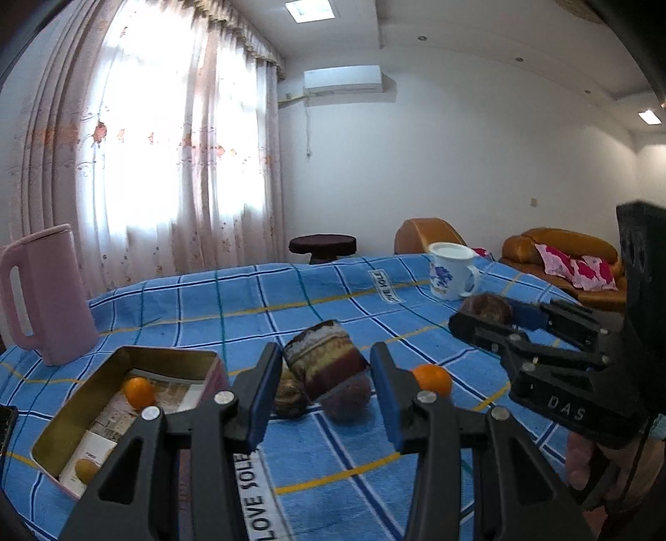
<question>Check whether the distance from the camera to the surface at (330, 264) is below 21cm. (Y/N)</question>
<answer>N.</answer>
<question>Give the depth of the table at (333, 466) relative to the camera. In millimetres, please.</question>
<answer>160mm.</answer>
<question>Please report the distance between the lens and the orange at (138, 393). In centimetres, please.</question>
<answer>18.8cm.</answer>
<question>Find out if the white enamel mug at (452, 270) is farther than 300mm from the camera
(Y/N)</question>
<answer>Y.</answer>
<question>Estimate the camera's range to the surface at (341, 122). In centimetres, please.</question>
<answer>225.2cm.</answer>
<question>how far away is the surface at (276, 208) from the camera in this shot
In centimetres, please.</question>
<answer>239.9cm.</answer>
